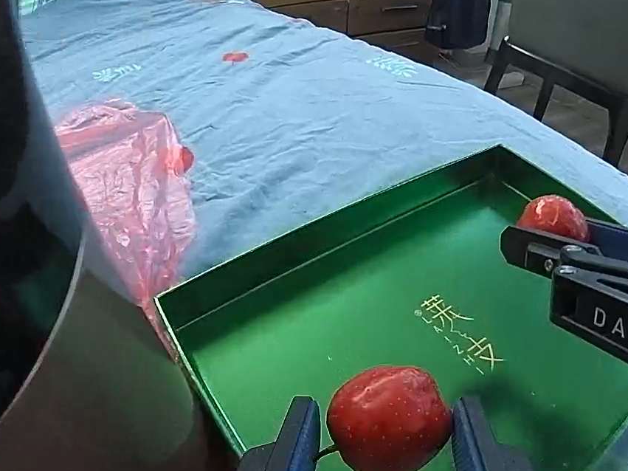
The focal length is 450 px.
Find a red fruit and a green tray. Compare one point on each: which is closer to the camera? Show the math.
Red fruit: pixel (389, 419), depth ~ 10.7 cm
Green tray: pixel (401, 276), depth ~ 29.9 cm
Compare the depths: 10.7 < 29.9
Answer: red fruit
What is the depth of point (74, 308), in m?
0.09
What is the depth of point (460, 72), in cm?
177.7
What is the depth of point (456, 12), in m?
1.36
